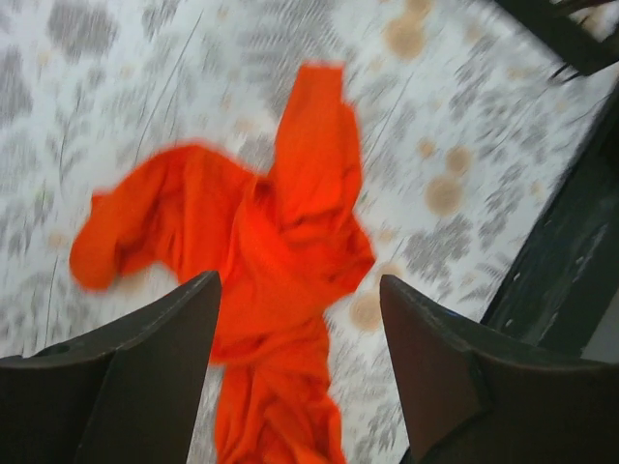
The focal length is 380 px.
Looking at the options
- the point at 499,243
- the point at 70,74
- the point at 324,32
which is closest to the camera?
the point at 70,74

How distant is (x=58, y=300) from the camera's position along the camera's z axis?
0.345 m

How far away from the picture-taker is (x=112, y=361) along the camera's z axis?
0.224ft

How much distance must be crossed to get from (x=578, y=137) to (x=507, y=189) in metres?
0.111

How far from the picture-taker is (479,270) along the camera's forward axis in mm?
408

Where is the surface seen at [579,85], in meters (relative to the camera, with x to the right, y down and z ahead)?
(0.318, -0.172, 0.429)

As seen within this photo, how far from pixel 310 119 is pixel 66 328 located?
0.982 ft

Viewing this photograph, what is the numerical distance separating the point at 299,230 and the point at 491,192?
225 mm

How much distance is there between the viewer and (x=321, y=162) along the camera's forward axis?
1.134 feet

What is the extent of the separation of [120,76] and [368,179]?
25.9 centimetres

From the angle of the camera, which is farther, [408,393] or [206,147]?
[206,147]

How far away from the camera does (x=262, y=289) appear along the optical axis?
314mm

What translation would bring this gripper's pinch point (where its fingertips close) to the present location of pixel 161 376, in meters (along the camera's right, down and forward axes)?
(-0.033, 0.016, -0.058)

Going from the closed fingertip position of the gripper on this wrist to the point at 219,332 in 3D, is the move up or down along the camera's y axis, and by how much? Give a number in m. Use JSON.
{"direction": "down", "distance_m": 0.062}

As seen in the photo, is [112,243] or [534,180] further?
[534,180]

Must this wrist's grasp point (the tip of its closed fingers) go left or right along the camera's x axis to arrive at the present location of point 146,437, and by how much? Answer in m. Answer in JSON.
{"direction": "left", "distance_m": 0.033}

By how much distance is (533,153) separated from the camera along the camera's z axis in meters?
0.419

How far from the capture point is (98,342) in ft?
0.259

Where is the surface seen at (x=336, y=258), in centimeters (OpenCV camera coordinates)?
(3.2, 2.1, 35.3)

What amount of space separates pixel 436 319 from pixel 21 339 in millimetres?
385

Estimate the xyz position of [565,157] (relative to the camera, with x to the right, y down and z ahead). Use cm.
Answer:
(29.9, -8.9, 42.6)

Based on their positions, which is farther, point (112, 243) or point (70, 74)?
point (70, 74)

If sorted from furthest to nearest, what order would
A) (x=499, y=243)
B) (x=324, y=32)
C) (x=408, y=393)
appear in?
(x=499, y=243) → (x=324, y=32) → (x=408, y=393)

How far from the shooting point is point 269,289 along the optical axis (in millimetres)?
316

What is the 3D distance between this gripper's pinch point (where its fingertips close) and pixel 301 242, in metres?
0.193

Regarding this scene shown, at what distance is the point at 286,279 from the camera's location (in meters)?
0.321

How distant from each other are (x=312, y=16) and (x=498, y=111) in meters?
0.224
